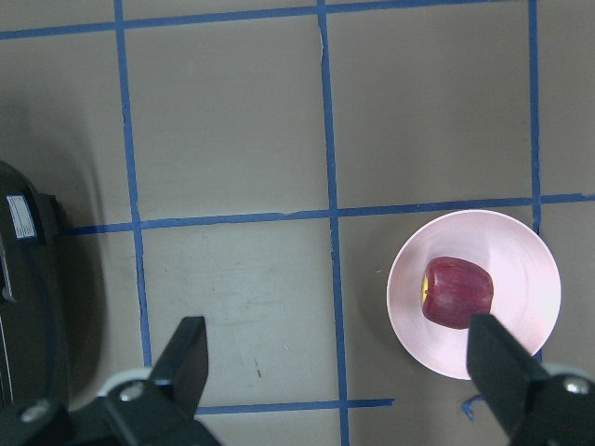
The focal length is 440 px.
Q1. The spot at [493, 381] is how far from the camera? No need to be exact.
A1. 0.13 meters or so.

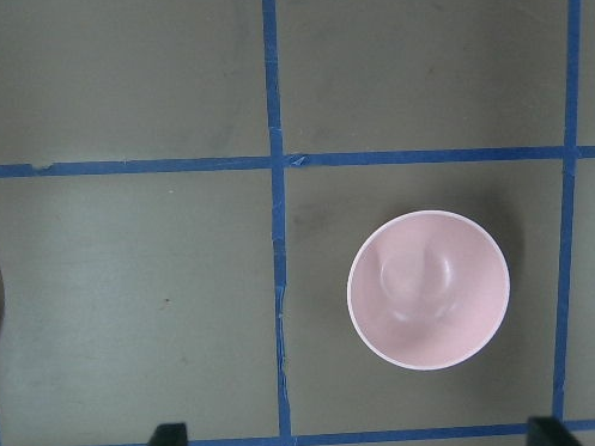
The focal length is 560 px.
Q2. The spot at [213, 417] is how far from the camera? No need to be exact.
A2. 0.47 meters or so.

